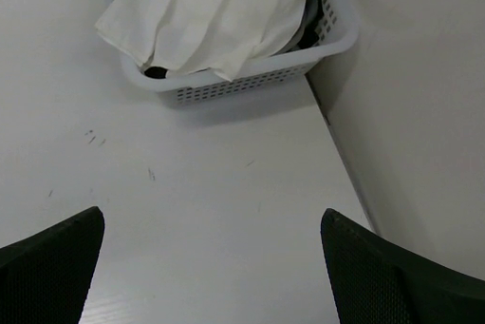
the basket near (338, 28) side-to-side offset (metres; use signs: + is right)	0.134
